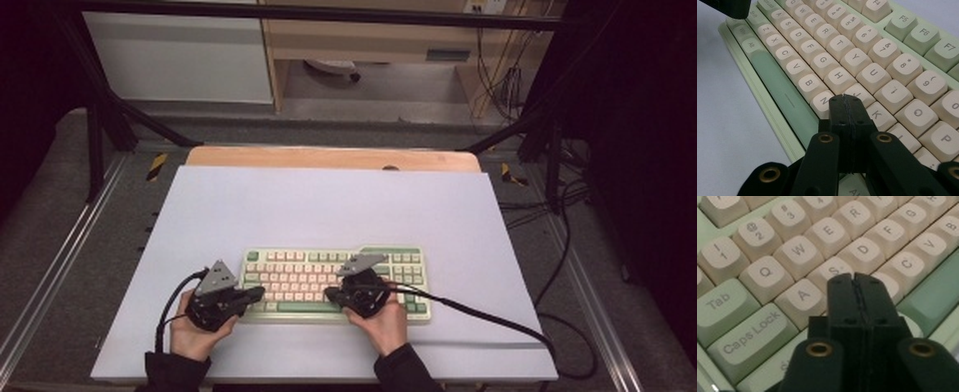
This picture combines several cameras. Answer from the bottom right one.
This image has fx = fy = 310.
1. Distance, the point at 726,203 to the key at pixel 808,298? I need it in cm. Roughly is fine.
About 6 centimetres.
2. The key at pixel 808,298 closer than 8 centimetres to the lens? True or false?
False.
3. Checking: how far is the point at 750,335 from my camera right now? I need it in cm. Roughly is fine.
About 12 centimetres.
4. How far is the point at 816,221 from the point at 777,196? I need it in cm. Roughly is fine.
About 3 centimetres.
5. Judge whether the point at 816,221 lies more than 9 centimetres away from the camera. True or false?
True.
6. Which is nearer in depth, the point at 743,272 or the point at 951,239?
The point at 743,272.
